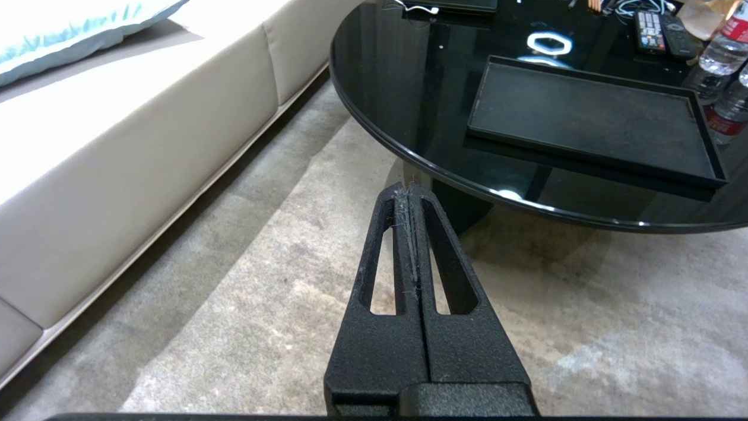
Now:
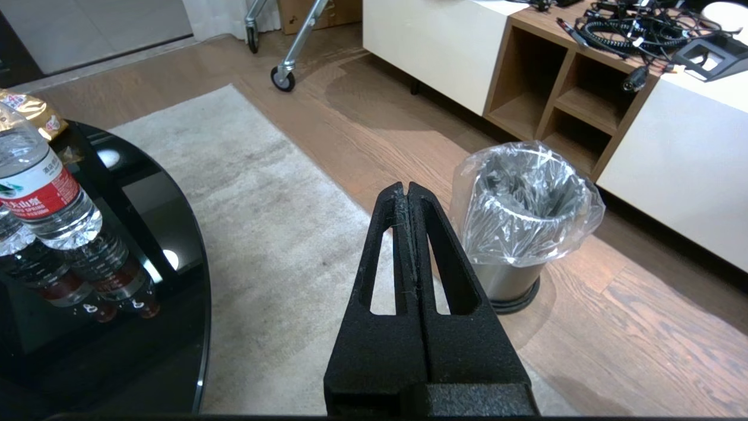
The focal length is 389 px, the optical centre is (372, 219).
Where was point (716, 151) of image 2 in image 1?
out of view
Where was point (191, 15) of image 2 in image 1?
out of view
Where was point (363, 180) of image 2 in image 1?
hidden
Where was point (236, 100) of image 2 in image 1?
hidden
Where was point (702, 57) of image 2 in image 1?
out of view
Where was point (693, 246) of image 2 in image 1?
out of view
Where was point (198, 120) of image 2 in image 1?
hidden
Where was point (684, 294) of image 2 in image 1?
out of view
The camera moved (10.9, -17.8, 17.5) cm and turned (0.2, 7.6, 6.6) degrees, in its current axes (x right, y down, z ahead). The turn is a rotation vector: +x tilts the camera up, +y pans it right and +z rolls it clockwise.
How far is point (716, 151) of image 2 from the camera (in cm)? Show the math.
Match in image 1: out of view, so can't triangulate
Depth ~ 74.5 cm
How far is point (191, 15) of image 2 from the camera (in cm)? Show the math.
Match in image 1: out of view, so can't triangulate
Depth ~ 171.3 cm
